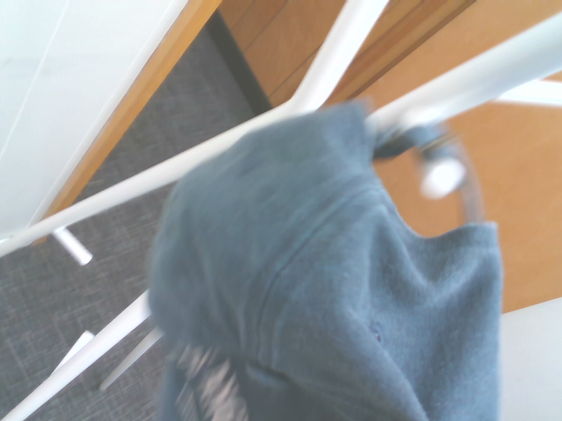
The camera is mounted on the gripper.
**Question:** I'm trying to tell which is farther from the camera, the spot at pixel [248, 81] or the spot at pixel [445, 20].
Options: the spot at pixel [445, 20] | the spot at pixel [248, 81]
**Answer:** the spot at pixel [248, 81]

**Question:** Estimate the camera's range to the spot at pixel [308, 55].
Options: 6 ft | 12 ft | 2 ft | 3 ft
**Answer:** 6 ft

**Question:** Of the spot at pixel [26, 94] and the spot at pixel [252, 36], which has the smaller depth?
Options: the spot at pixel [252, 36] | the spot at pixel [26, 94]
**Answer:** the spot at pixel [26, 94]

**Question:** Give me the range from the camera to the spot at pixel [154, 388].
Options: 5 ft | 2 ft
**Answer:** 5 ft

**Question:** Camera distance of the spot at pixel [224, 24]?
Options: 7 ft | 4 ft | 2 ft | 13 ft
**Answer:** 7 ft

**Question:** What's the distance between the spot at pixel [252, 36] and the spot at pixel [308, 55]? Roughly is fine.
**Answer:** 1 ft

